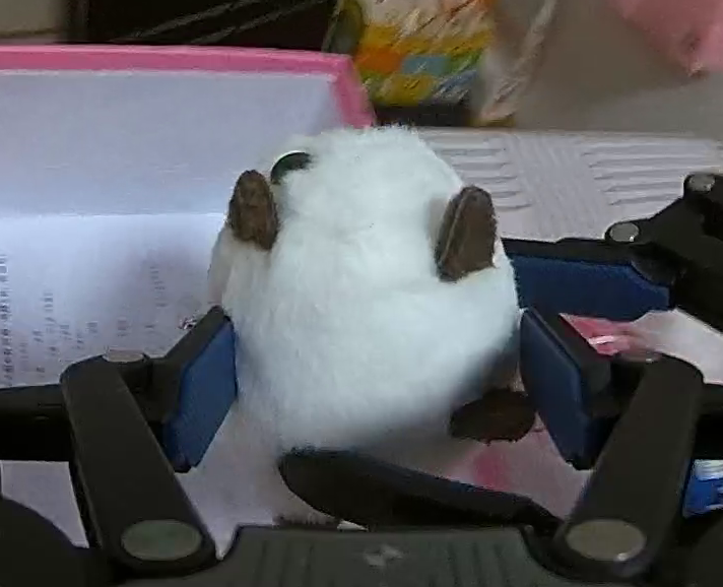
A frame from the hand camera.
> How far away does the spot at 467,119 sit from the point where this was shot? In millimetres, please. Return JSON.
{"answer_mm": 1374}
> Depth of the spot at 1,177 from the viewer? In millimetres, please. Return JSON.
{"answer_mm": 300}
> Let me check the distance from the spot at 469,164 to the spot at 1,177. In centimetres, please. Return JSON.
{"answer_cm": 26.5}
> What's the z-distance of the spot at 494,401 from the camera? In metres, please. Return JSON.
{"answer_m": 0.141}
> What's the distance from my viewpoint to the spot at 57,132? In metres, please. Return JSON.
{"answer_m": 0.286}
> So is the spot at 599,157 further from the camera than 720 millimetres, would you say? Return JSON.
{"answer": false}
